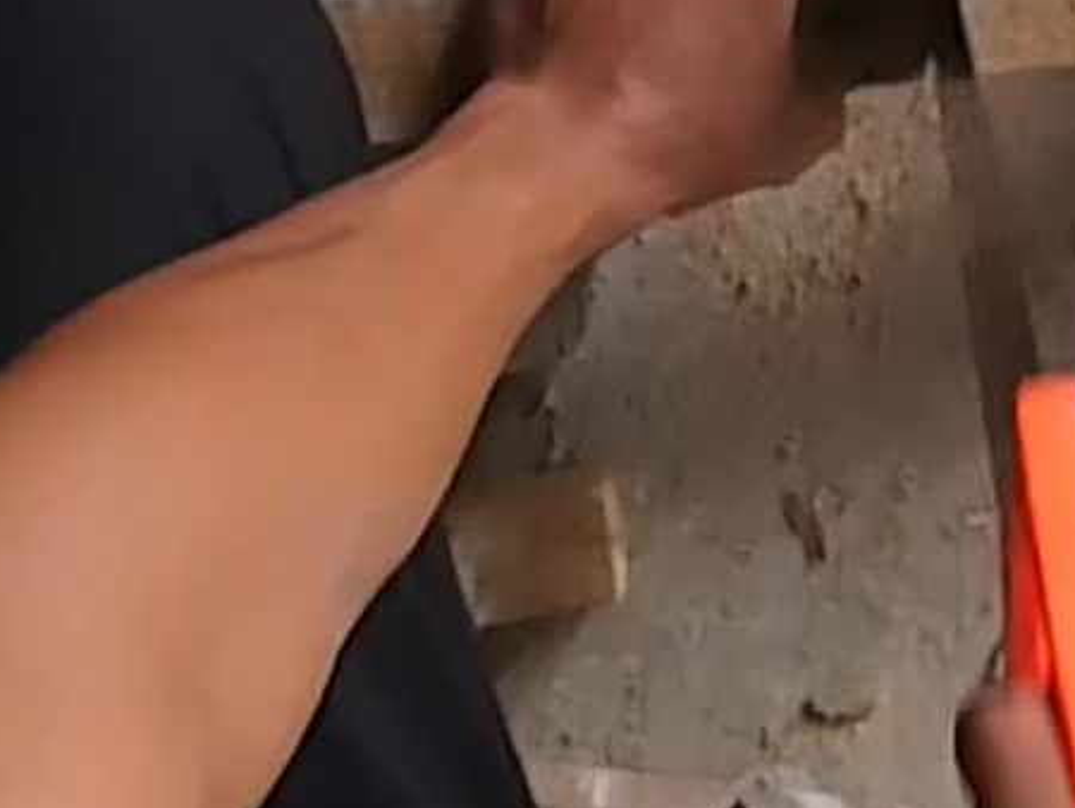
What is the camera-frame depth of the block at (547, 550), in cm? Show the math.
Edge pixels: (454, 565), (624, 528)
Real size across the line of sight ~ 6.1 cm
Size in pixels = sqrt((624 - 454)**2 + (565 - 528)**2) = 174 px
Focal length ~ 1810 px
Distance from the camera = focal length * real size / size in pixels = 1810 * 6.1 / 174 = 63.5 cm
